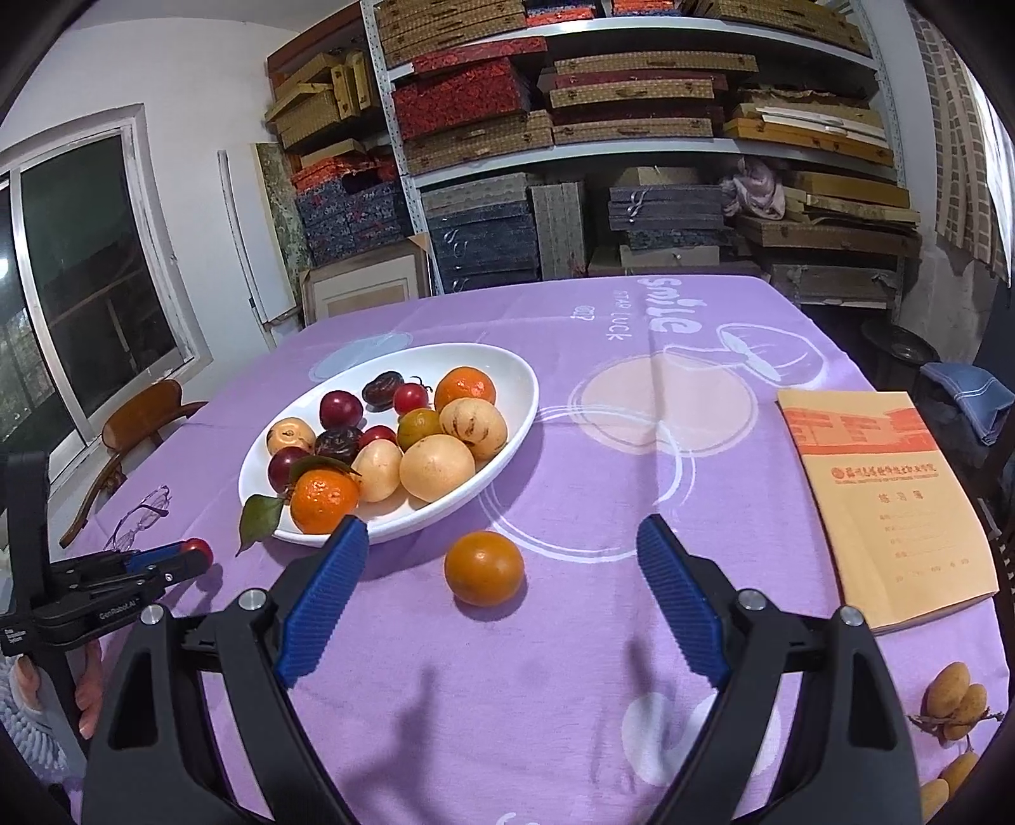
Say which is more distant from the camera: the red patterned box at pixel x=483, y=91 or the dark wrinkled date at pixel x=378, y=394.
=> the red patterned box
